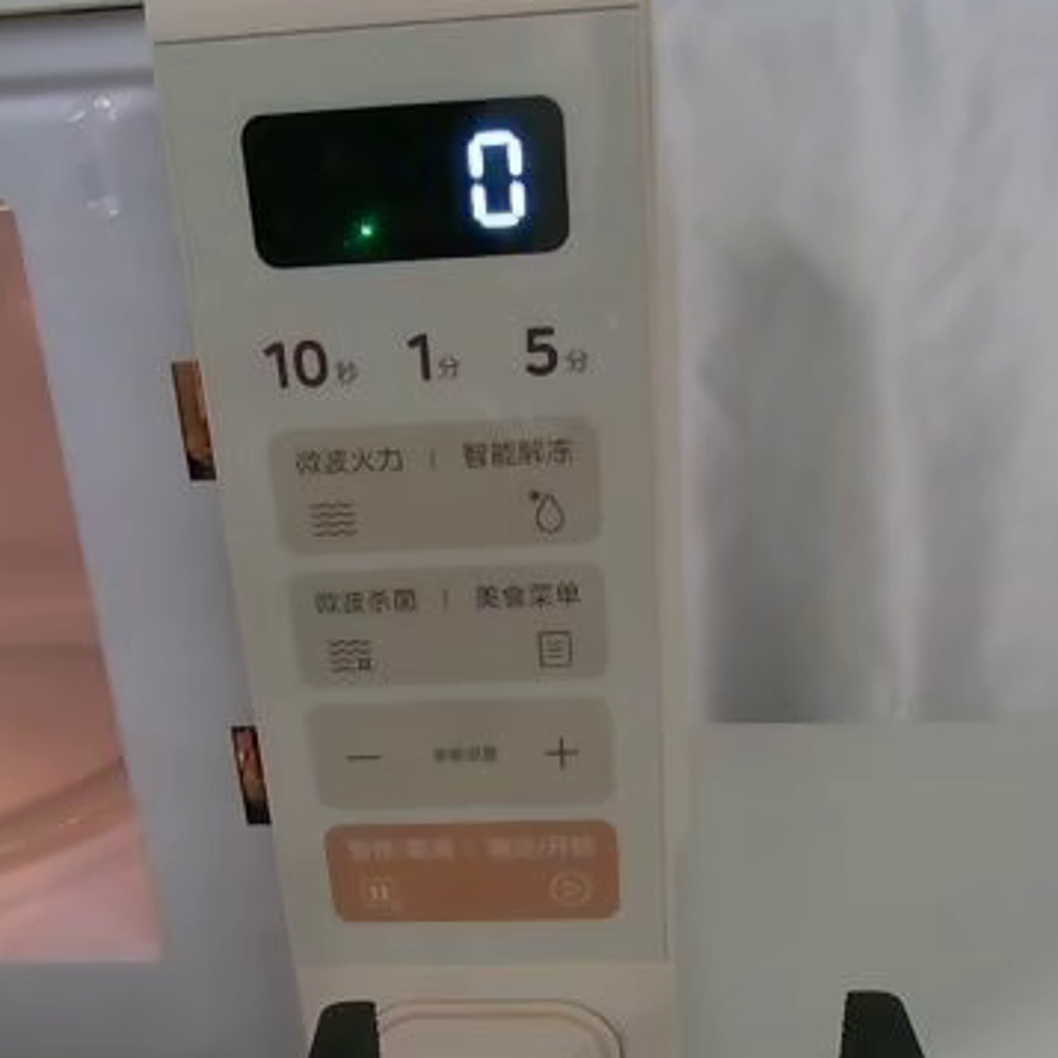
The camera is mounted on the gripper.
How wide does the digital display measure? (in metres) Roughly is fine.
~0.02 m
Give me a length estimate for the digital display. (in metres) Roughly is fine.
~0.05 m
nearer the camera? the button located at [448, 1053] or the digital display
the digital display
